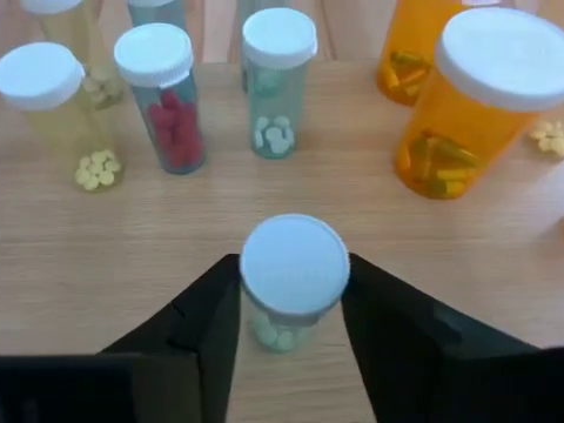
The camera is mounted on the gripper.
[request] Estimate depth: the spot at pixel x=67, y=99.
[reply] 122 millimeters
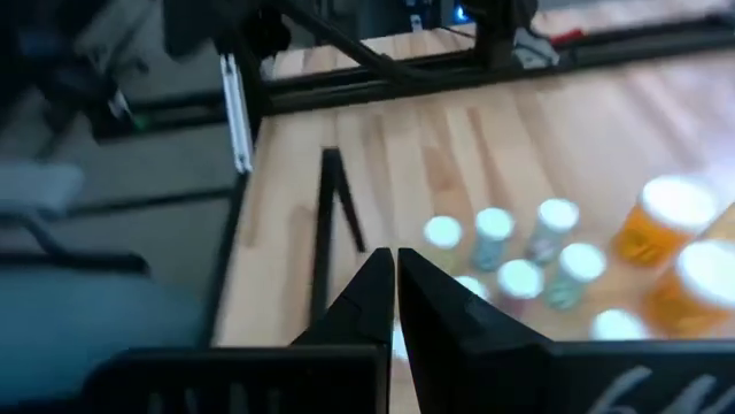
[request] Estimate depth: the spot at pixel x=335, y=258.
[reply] 406 millimeters
